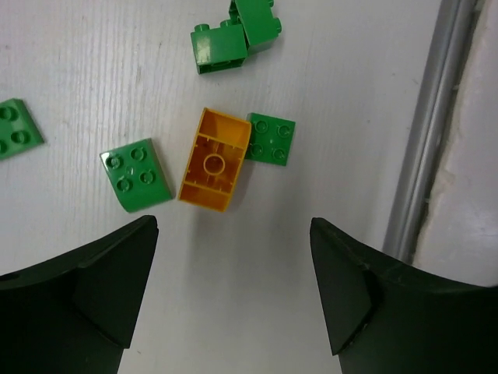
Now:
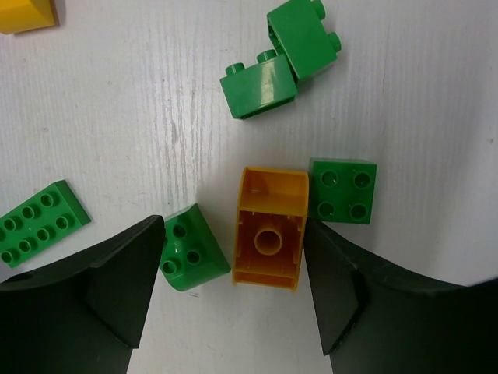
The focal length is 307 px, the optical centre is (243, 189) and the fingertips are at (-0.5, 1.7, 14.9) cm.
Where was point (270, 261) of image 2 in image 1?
[212, 180]
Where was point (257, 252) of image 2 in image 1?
[204, 171]
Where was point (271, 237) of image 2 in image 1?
[216, 161]
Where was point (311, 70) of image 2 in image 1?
[259, 41]
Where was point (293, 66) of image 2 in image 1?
[247, 35]
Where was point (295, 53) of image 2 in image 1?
[249, 25]
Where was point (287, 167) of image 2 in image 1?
[232, 115]
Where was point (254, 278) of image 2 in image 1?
[197, 193]
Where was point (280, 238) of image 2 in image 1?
[224, 163]
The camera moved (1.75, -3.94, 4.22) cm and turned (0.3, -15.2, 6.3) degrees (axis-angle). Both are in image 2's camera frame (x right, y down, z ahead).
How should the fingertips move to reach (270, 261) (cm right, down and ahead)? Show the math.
Same point in image 1: (212, 180)
Lens distortion: small
With the camera's turn undone = (212, 180) rotated by (-0.3, 15.2, -6.3) degrees = (293, 181)
Shift in y = 181 − 261 = -80 px
Pixels from centre = 181 − 189 = -8 px
Depth = (focal length × move down − pixels from centre × move ahead) ÷ shift = (307 × (-3.94) − (-8) × 4.22) ÷ (-80) = (-1209.58 − (-33.76)) ÷ (-80) = -1175.82 ÷ (-80) = 14.7 cm
Right of the camera = (x − centre x) × depth ÷ focal length = (270 − 243) × 14.7 ÷ 307 = 1.3 cm
Down from the camera = (y − centre y) × depth ÷ focal length = (261 − 189) × 14.7 ÷ 307 = 3.4 cm
Offset = (right, down, depth) − fingertips = (1.3, 3.4, 14.7) − (-0.5, 1.7, 14.9) = (1.8, 1.7, -0.2) cm
Is that point where the fingertips would close? maybe
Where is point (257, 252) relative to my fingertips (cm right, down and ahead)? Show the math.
Same point in image 1: (204, 171)
Lens distortion: small
With the camera's turn undone = (204, 171) rotated by (-0.3, 15.2, -6.3) degrees = (284, 172)
Shift in y = 172 − 252 = -80 px
Pixels from centre = 172 − 189 = -17 px
Depth = (focal length × move down − pixels from centre × move ahead) ÷ shift = (307 × (-3.94) − (-17) × 4.22) ÷ (-80) = (-1209.58 − (-71.74)) ÷ (-80) = -1137.84 ÷ (-80) = 14.2 cm
Right of the camera = (x − centre x) × depth ÷ focal length = (257 − 243) × 14.2 ÷ 307 = 0.6 cm
Down from the camera = (y − centre y) × depth ÷ focal length = (252 − 189) × 14.2 ÷ 307 = 2.9 cm
Offset = (right, down, depth) − fingertips = (0.6, 2.9, 14.2) − (-0.5, 1.7, 14.9) = (1.1, 1.2, -0.7) cm
Is that point where the fingertips would close? yes
